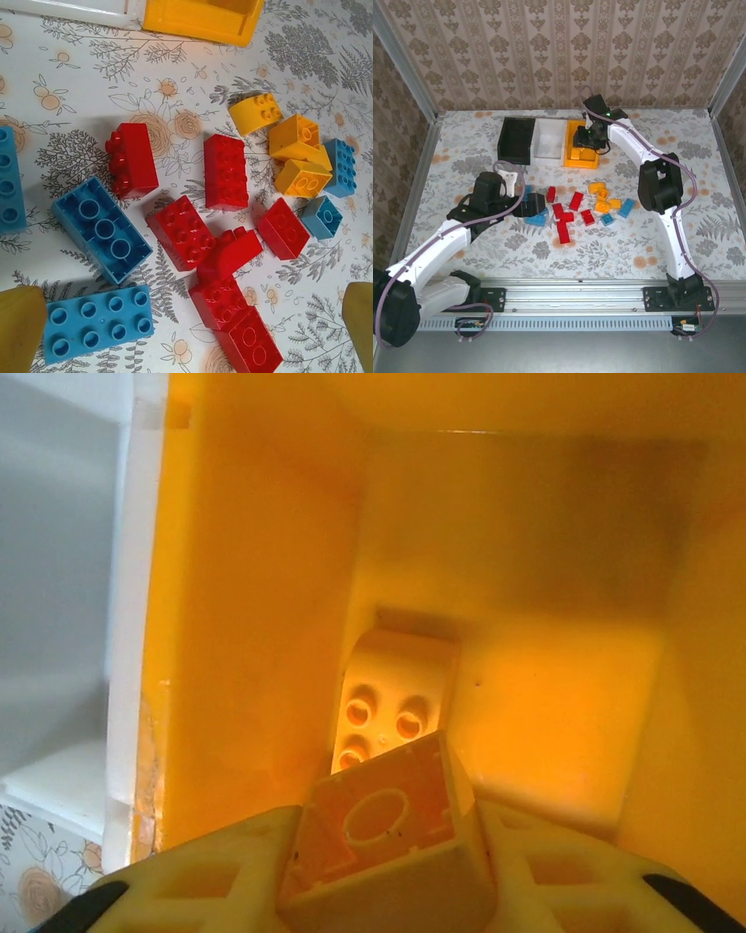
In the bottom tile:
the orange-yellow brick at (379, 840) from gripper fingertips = 22 mm
